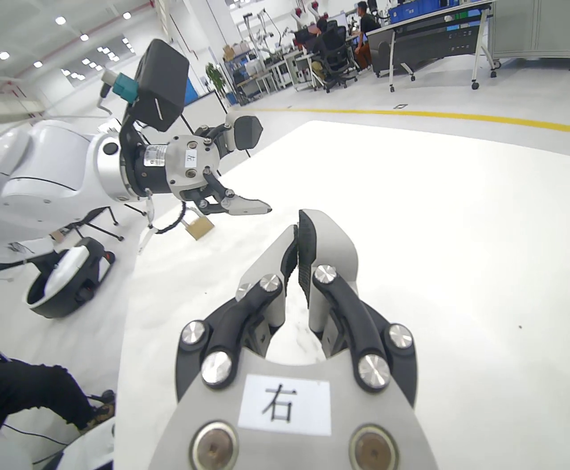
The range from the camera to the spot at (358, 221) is 0.274 m.
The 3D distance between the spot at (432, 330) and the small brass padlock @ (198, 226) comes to 0.392 m.
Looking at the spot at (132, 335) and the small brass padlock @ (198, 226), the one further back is the small brass padlock @ (198, 226).
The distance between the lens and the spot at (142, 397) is 0.218 m.
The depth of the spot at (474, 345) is 0.139 m.
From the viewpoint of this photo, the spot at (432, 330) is 0.157 m away.
